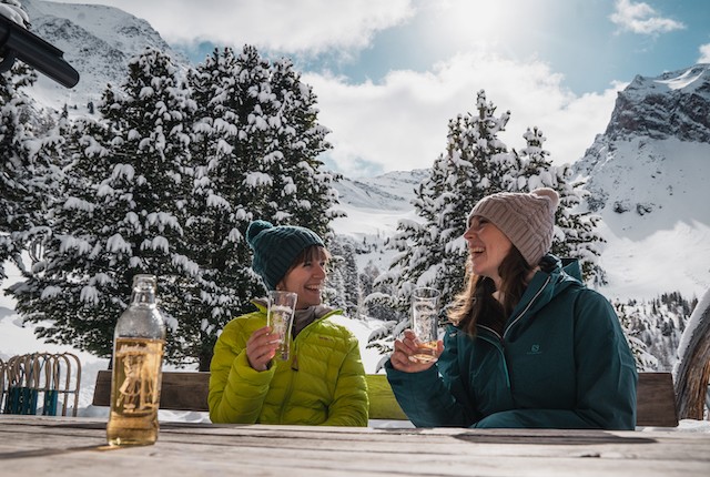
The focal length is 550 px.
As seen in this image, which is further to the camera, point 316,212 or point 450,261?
point 316,212

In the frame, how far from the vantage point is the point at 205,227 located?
14.4 metres

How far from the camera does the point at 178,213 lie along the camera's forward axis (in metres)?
14.1

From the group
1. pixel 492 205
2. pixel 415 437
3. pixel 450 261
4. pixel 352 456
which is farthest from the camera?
pixel 450 261

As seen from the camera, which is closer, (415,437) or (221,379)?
(415,437)

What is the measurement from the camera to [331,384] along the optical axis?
9.55ft

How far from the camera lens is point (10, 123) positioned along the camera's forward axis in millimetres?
13727

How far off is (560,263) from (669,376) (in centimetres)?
78

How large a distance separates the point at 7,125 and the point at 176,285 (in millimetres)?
5789

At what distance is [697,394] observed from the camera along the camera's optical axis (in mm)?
4801

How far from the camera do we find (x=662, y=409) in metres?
2.74

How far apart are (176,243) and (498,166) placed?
7896 mm

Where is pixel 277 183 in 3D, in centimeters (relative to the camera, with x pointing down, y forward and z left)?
(-151, 1523, 213)

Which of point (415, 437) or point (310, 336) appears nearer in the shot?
point (415, 437)

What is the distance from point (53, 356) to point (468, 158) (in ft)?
29.9

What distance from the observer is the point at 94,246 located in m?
12.6

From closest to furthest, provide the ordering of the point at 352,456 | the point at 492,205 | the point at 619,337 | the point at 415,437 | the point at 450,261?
the point at 352,456, the point at 415,437, the point at 619,337, the point at 492,205, the point at 450,261

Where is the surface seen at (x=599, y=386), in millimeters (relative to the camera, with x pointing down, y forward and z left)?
(592, 2209, -978)

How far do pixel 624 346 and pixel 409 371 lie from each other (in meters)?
0.91

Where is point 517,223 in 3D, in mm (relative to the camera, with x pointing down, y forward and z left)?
(-77, 2842, -836)

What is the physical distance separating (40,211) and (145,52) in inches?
241

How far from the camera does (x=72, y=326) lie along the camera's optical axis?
12.5 meters

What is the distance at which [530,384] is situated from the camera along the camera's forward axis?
2453 mm
